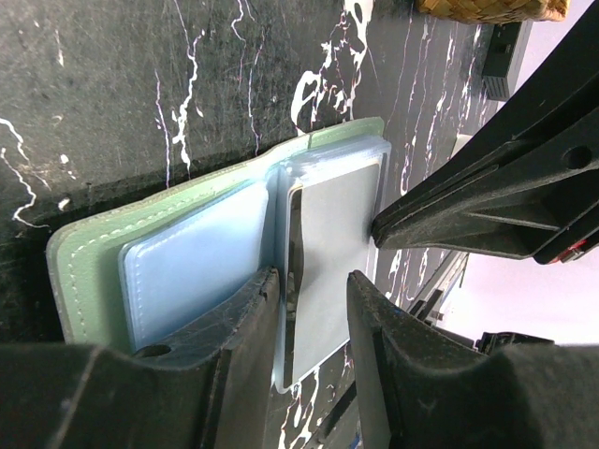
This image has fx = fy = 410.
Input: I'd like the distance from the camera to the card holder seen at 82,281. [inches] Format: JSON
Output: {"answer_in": 3.2}
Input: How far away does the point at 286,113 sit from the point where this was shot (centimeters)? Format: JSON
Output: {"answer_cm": 14.2}
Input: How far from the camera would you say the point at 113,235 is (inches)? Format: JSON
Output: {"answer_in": 3.4}
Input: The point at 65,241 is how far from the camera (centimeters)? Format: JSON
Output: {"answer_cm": 7.7}
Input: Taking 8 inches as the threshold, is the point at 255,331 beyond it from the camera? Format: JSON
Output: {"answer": false}
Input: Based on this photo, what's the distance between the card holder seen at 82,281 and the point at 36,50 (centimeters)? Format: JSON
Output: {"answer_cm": 4.3}
